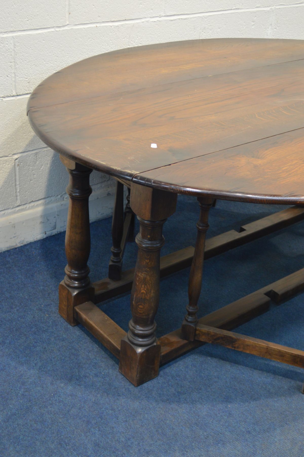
(1) If you stretched a string from the square block foot at x=139, y=362 straight to the turned wooden leg at x=145, y=285, how long would it be? Tell me briefly.
Solution: Just about 0.7 feet.
(2) Find the depth of the turned wooden leg at x=145, y=285. Tell me briefly.
Solution: 6.7 feet, roughly.
